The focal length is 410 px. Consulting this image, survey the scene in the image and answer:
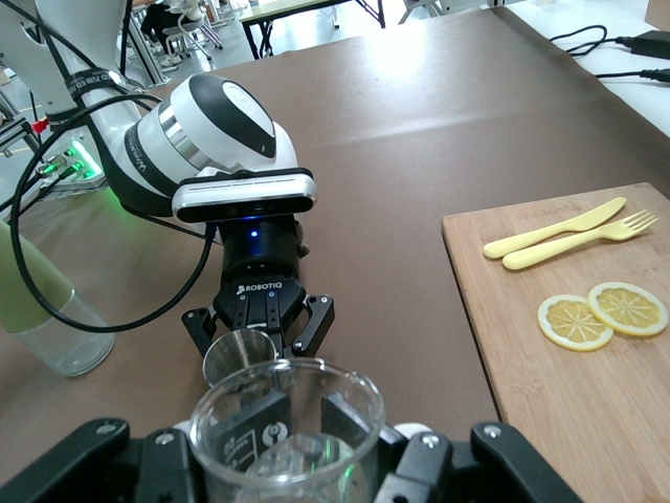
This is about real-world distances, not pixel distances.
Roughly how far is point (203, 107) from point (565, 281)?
379 millimetres

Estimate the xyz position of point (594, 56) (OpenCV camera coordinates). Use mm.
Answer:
(522, -401, 817)

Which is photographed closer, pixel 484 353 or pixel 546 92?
pixel 484 353

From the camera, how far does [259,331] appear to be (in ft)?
0.956

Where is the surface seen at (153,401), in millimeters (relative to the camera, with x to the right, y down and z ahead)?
(-187, 151, 408)

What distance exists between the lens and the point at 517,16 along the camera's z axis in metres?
1.127

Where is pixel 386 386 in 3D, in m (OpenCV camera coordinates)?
(0.044, 0.120, 0.367)

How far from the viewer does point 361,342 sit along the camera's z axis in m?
0.409

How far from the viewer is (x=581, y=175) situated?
532mm

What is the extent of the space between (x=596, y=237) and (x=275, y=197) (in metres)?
0.327

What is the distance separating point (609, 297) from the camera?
1.173 ft

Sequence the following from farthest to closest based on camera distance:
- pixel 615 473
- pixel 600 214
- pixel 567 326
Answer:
pixel 600 214 → pixel 567 326 → pixel 615 473

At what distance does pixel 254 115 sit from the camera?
1.330ft

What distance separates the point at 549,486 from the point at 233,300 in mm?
286

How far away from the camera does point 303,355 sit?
11.87 inches

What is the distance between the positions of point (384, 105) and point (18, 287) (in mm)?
708

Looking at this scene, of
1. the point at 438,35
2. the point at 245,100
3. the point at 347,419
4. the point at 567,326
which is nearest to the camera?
the point at 347,419

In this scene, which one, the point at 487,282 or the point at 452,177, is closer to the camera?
the point at 487,282

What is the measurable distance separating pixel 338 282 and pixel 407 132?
0.381m

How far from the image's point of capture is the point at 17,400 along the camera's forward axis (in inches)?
17.66

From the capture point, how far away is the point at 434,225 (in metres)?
0.522

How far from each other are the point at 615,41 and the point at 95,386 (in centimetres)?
110.1

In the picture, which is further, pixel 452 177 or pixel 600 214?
pixel 452 177
